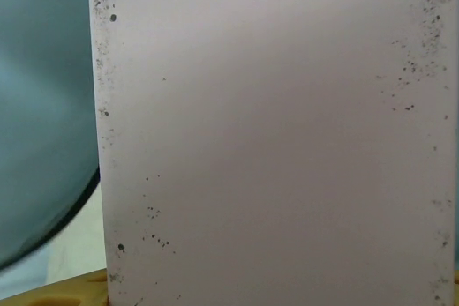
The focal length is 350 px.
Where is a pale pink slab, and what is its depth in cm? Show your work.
Pixel: (281, 122)
Edge pixels: (99, 156), (455, 156)
Apparent size = 455 - 99 = 356 px
Physical size ≈ 6.6 cm
Depth = focal length · physical size / apparent size = 350 · 6.6 / 356 = 6.5 cm
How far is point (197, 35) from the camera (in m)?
0.064
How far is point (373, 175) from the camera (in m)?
0.063
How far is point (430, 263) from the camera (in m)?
0.064
